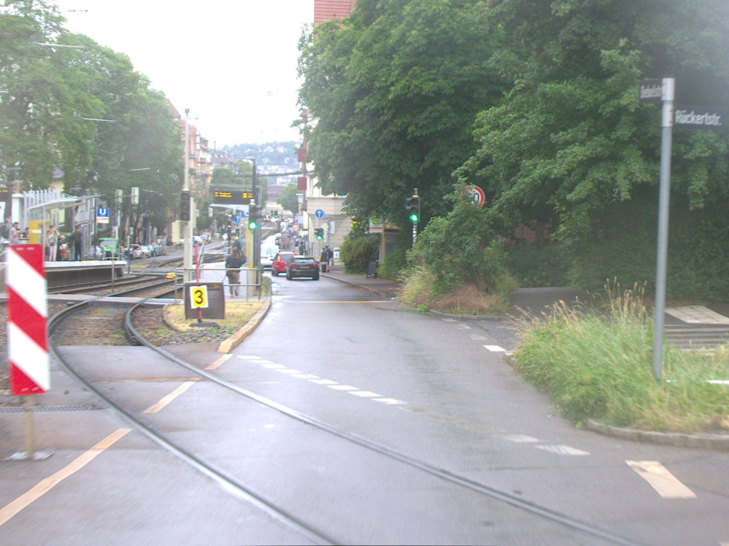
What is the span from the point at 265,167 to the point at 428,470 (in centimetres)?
5854

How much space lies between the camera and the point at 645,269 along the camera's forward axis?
3100cm

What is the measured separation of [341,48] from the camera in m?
55.4

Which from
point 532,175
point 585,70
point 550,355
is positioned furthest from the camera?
point 585,70

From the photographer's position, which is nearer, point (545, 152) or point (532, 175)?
point (532, 175)

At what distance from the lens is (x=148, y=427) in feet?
35.4

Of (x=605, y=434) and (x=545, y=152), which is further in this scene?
(x=545, y=152)

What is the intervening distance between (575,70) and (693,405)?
20.6 metres

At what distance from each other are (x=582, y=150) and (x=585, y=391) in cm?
1641

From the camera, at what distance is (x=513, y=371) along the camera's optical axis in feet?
59.3

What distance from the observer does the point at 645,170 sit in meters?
29.0

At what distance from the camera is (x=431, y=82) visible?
164 ft

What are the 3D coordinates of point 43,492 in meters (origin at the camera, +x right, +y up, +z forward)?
(-1.77, -1.20, 8.59)

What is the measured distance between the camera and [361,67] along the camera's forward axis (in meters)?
53.7

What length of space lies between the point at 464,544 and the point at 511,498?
1.40m

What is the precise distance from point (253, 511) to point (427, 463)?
2101 mm

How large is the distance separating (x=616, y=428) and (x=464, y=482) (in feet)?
9.87

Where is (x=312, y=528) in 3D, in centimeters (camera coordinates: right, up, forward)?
(-27, -131, 805)

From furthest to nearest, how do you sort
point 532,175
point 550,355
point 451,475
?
point 532,175 > point 550,355 > point 451,475

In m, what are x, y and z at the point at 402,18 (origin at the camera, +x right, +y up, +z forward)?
(1.24, 8.37, 51.58)

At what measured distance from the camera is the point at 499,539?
7.83 metres

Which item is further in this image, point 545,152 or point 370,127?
point 370,127

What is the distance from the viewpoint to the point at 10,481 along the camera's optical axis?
10205 millimetres
